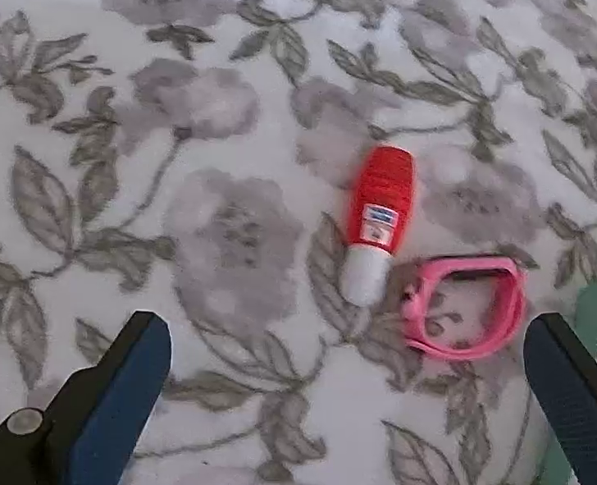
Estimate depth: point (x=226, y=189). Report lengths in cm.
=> It's roughly 22.8 centimetres from the lens.
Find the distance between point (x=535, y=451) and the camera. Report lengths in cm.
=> 21.6 centimetres, roughly.
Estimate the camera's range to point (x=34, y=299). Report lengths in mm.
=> About 196 millimetres from the camera.
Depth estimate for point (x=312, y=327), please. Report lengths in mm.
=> It's 217 millimetres away.
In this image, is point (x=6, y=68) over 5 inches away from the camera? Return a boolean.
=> True
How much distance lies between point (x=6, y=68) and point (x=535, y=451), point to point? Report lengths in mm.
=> Roughly 332 millimetres.
